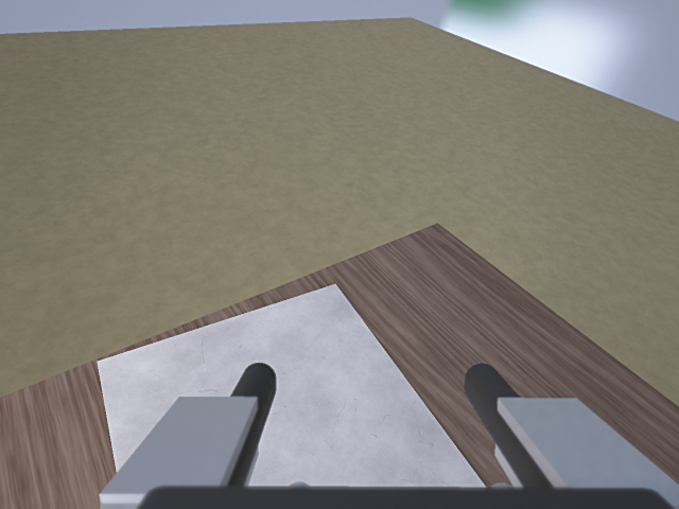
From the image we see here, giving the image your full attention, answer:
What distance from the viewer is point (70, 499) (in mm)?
374

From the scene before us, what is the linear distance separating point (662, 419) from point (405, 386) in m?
0.316

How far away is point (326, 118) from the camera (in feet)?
9.344

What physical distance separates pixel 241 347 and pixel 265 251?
1.267 meters

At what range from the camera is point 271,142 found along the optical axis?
2493 mm

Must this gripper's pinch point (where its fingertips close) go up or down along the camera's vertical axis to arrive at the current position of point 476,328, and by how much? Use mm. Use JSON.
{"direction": "down", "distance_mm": 59}

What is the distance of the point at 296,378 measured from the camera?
490 mm

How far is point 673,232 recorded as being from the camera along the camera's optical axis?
225.2 cm

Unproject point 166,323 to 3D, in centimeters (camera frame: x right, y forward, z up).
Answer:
(-59.1, 142.6, -23.7)

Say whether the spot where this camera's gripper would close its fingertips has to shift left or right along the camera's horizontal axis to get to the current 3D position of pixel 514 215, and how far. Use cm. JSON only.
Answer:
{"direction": "right", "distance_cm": 90.5}

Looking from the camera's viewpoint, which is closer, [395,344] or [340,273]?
[395,344]

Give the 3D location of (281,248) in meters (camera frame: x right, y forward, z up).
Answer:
(-0.247, 1.786, 0.025)

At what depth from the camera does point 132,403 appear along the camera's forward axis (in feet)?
1.459

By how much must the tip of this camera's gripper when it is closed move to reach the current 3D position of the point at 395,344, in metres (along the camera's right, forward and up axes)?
(0.062, 0.403, -0.073)

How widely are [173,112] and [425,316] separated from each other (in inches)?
100.62

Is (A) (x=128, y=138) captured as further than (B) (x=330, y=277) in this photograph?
Yes

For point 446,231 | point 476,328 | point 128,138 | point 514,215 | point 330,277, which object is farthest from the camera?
point 128,138

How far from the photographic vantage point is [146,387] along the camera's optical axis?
460 mm

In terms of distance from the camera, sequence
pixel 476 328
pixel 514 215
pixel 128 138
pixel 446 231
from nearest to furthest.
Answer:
pixel 476 328 < pixel 446 231 < pixel 514 215 < pixel 128 138

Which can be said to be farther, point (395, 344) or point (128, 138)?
point (128, 138)

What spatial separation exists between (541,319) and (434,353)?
0.617 feet

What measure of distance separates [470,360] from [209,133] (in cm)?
233.3

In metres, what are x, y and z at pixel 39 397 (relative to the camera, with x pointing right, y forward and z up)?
(-0.315, 0.440, -0.150)

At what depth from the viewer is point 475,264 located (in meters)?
0.689

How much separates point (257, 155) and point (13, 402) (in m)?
2.059

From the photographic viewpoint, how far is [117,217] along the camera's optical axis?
5.949 ft

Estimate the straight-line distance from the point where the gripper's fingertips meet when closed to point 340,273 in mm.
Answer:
492
